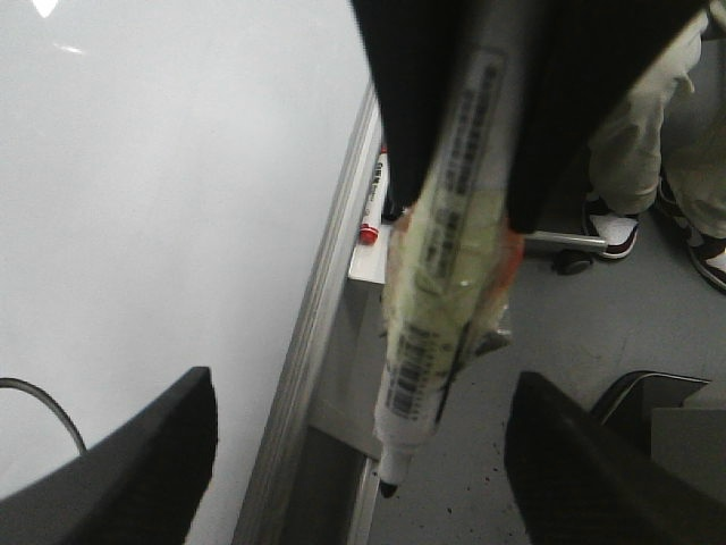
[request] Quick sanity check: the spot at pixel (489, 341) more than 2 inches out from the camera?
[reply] yes
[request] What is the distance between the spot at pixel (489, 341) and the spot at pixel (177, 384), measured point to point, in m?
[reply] around 0.064 meters
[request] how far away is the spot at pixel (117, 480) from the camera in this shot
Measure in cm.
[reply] around 7.2 centimeters
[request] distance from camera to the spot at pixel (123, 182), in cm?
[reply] around 21.3 centimeters
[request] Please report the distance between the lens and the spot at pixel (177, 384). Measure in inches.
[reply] around 4.0 inches
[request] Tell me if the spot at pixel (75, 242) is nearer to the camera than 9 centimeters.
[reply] no
